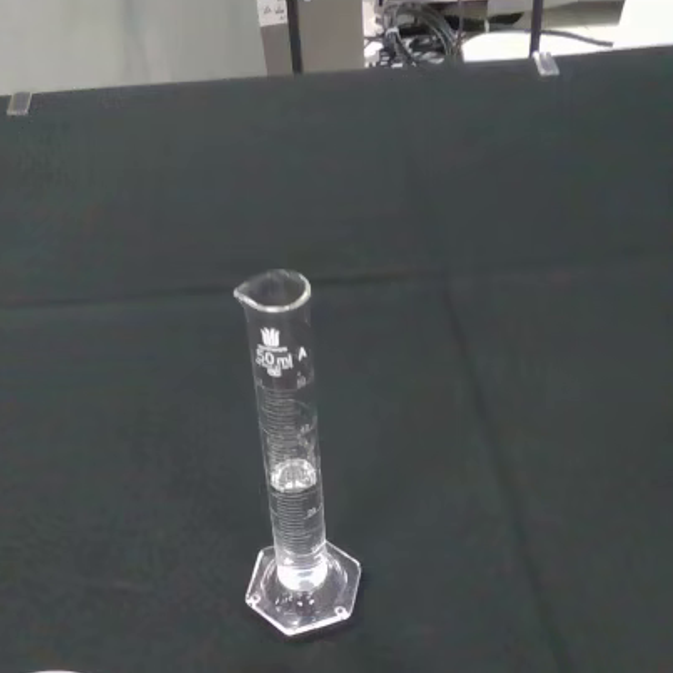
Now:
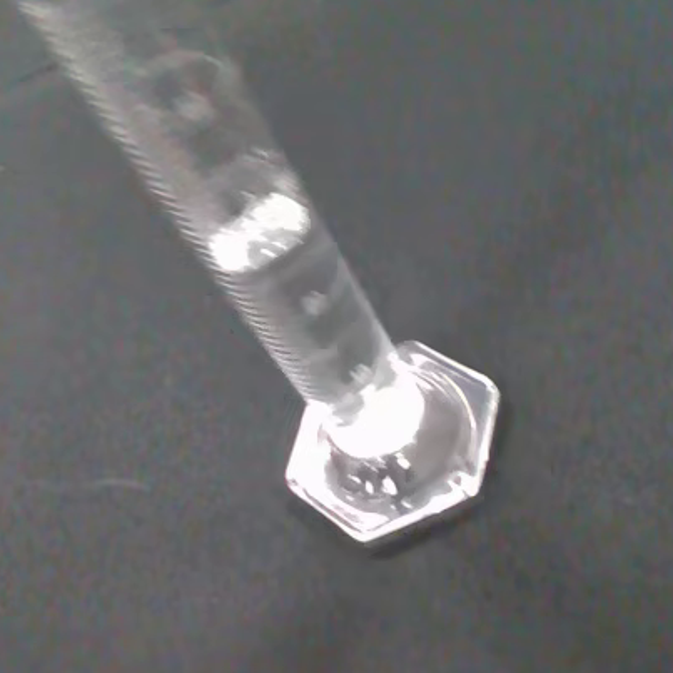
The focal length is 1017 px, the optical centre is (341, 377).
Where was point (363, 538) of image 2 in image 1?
[288, 633]
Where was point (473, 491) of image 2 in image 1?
[346, 617]
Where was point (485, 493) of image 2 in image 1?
[352, 619]
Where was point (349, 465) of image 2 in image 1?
[282, 594]
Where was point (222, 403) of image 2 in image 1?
[199, 548]
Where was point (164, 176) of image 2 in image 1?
[275, 447]
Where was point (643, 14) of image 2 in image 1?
[445, 379]
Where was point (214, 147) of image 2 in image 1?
[302, 441]
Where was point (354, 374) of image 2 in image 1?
[312, 548]
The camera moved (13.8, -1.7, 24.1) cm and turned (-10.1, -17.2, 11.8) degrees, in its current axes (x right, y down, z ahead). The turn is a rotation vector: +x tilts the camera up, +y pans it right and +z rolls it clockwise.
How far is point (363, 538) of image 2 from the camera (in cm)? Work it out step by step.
Same point in image 1: (288, 633)
Lens distortion: small
Corrected for the turn = (288, 633) rotated by (10.1, 17.2, -11.8) degrees = (631, 428)
Shift in x = 631 − 363 = 268 px
Pixels from centre = 631 − 341 = 290 px
Depth = (focal length × move right − pixels from centre × move ahead) ÷ shift = (1017 × 13.8 − 290 × 24.1) ÷ 268 = (14034.6 − 6989) ÷ 268 = 7045.6 ÷ 268 = 26.3 cm
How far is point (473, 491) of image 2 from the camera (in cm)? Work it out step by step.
Same point in image 1: (346, 617)
Lens distortion: small
Corrected for the turn = (346, 617) rotated by (10.1, 17.2, -11.8) degrees = (689, 403)
Shift in x = 689 − 473 = 216 px
Pixels from centre = 689 − 341 = 348 px
Depth = (focal length × move right − pixels from centre × move ahead) ÷ shift = (1017 × 13.8 − 348 × 24.1) ÷ 216 = (14034.6 − 8386.8) ÷ 216 = 5647.8 ÷ 216 = 26.1 cm
